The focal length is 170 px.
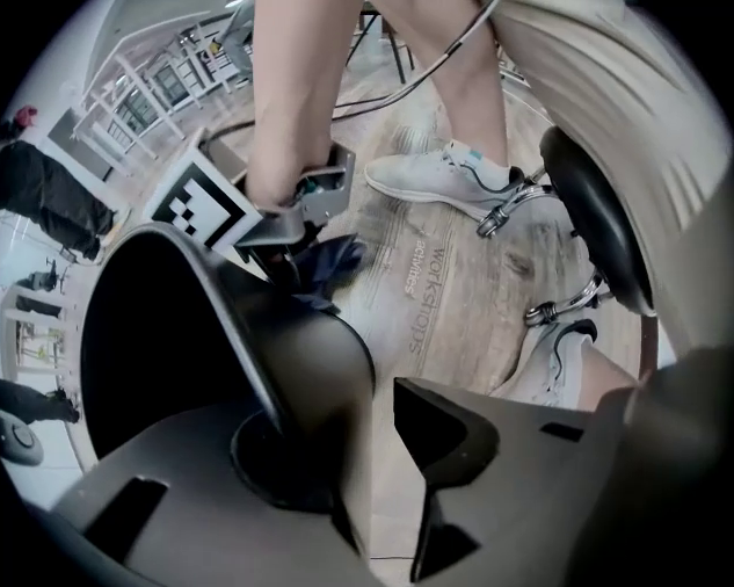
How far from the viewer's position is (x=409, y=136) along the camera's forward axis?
403mm

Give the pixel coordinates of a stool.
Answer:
(591, 224)

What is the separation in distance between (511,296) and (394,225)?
0.276 meters

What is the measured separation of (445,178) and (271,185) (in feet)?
0.995

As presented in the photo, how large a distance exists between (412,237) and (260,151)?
0.287m

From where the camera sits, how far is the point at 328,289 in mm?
306

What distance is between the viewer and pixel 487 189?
251 millimetres

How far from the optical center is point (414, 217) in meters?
0.336

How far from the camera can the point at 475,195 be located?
27.1 cm

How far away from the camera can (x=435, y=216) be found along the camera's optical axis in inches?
13.21

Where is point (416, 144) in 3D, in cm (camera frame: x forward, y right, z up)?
(39.3, 14.0, 41.9)

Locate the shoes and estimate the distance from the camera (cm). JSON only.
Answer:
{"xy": [440, 178], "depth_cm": 27.8}

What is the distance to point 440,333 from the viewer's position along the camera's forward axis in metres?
0.283

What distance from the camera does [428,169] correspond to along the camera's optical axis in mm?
280

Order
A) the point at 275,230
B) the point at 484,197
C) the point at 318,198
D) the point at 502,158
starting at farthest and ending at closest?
the point at 484,197, the point at 502,158, the point at 318,198, the point at 275,230

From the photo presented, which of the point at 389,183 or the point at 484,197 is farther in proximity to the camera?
the point at 389,183

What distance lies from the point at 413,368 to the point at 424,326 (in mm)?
73

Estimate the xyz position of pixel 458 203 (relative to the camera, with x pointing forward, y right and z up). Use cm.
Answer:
(31.5, 19.0, 18.7)

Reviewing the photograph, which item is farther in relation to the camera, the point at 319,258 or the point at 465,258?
the point at 465,258
